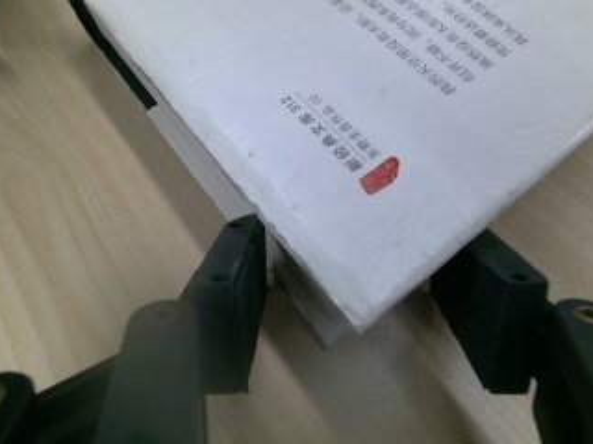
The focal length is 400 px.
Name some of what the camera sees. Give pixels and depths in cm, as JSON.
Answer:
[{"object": "book", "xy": [404, 119], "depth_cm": 8.4}]

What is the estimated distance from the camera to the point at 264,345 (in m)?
0.105

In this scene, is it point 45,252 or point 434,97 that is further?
point 45,252

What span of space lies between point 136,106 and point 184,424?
0.405ft

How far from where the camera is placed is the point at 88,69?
151 mm

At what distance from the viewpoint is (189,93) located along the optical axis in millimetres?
90

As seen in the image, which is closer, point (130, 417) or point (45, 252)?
point (130, 417)

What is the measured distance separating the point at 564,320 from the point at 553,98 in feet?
0.168

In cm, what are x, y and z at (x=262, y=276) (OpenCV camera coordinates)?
(-0.7, 1.2, 8.9)

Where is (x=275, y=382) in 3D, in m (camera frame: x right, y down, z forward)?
(-0.005, 0.040, 0.101)

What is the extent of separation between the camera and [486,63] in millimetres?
89

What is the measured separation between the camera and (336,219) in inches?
2.99

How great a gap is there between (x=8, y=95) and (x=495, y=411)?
0.184 meters

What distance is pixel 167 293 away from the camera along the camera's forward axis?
0.112m

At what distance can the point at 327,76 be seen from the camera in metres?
0.089

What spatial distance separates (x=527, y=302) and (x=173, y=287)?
0.285ft

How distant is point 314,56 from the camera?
0.300ft

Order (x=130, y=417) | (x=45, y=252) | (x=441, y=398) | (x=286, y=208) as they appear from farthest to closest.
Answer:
(x=45, y=252)
(x=441, y=398)
(x=286, y=208)
(x=130, y=417)
